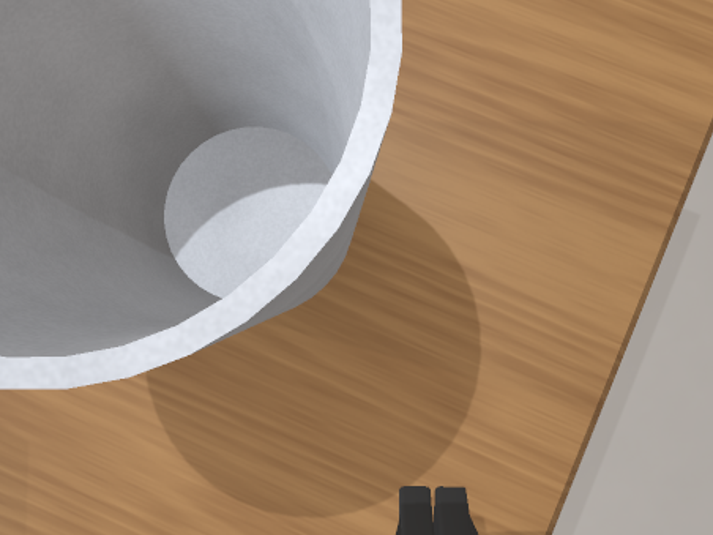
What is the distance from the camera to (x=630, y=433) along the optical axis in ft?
2.60

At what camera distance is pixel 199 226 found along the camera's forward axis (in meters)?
0.18

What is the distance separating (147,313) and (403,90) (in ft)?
0.30

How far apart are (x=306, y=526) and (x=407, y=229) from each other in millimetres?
74

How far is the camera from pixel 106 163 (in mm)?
148

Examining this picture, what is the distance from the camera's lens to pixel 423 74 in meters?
0.18

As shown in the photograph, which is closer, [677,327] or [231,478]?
[231,478]

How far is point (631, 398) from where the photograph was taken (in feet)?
2.61

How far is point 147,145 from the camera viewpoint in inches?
6.33

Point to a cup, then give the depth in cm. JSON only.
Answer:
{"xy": [155, 158], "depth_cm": 16.7}

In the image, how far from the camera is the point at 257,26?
0.13 meters

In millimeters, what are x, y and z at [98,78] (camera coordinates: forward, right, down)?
(134, -47, -34)

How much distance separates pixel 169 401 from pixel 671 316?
737 mm

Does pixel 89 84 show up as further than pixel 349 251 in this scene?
No

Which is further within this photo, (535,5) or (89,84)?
(535,5)

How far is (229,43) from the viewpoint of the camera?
13.8cm

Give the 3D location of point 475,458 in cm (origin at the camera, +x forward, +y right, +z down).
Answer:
(17.2, 2.8, 4.5)

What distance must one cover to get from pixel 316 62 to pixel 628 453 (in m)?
0.77
